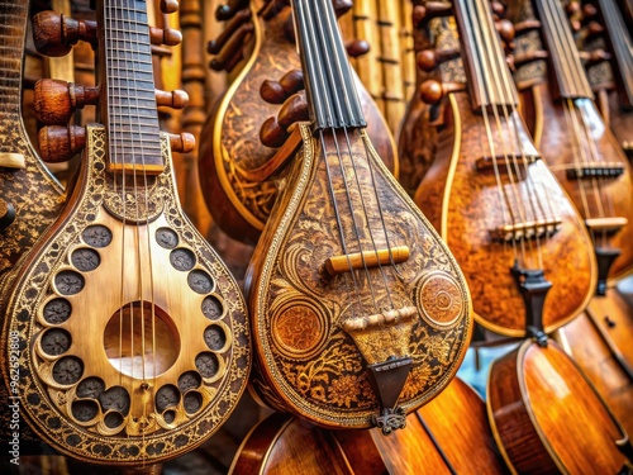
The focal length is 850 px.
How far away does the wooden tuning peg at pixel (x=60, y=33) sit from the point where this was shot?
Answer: About 86.1 cm.
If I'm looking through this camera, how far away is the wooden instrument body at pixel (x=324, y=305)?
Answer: About 84.1 cm.
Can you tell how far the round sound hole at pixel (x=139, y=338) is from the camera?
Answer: About 78.7 cm.
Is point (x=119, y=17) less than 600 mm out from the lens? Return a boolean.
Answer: False
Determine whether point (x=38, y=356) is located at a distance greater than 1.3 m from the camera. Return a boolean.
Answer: False
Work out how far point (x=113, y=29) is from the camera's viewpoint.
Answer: About 87.2 cm.
